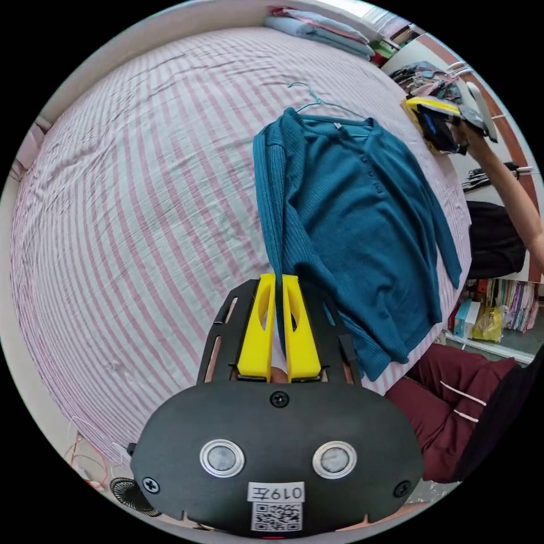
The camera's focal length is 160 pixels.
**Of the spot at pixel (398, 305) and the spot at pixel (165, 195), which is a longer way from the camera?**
spot at pixel (398, 305)

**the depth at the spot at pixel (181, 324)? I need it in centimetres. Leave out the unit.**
30.3

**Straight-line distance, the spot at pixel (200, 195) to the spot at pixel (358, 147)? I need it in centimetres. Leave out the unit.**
45.3

